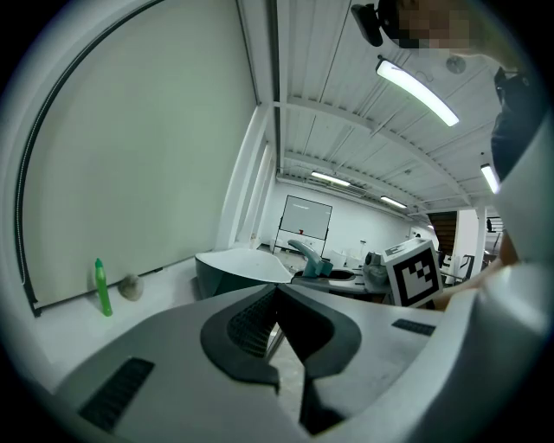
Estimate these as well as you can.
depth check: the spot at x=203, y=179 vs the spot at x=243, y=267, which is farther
The spot at x=243, y=267.
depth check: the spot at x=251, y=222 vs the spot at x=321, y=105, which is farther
The spot at x=251, y=222.
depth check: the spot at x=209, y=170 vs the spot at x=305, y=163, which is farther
The spot at x=305, y=163.
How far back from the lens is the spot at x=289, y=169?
Around 411 cm.
